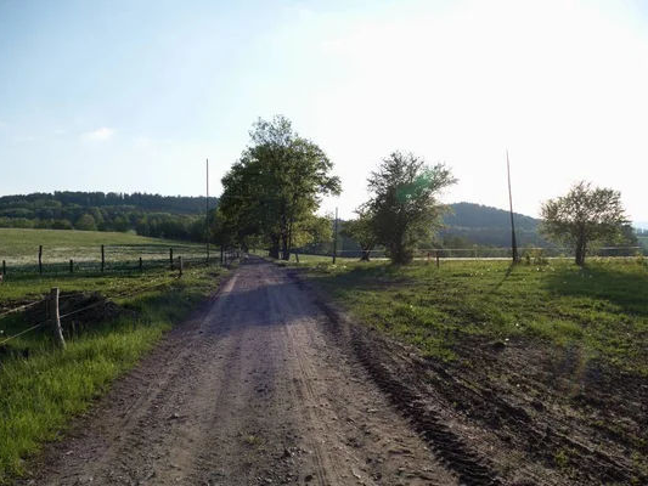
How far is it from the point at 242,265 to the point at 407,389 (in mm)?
37904

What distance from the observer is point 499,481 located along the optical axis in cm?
394

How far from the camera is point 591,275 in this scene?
73.2 feet

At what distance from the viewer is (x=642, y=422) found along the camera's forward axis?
17.3 feet

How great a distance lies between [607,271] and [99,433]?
26470 millimetres

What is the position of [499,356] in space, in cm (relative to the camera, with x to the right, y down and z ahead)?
(330, 214, 806)

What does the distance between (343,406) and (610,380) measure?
435 cm

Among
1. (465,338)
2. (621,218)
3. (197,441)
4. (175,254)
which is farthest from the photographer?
(175,254)

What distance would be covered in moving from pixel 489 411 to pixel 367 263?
33.6 m

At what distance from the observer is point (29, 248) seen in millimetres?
59572

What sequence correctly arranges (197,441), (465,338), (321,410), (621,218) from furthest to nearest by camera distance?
(621,218)
(465,338)
(321,410)
(197,441)

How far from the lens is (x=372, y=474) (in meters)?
4.06

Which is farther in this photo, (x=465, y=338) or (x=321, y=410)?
(x=465, y=338)

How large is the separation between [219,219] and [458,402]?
58317mm

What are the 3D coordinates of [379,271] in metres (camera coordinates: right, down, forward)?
(3.77, 1.92, 28.66)

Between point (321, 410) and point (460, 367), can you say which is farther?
point (460, 367)

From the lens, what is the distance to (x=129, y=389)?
255 inches

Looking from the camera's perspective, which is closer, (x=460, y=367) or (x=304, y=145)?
(x=460, y=367)

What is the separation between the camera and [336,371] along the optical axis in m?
7.37

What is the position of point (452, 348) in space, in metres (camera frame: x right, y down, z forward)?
(2.62, 2.14, 8.67)

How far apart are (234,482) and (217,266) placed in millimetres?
32365

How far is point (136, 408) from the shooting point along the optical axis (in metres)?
5.73

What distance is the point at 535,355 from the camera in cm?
816
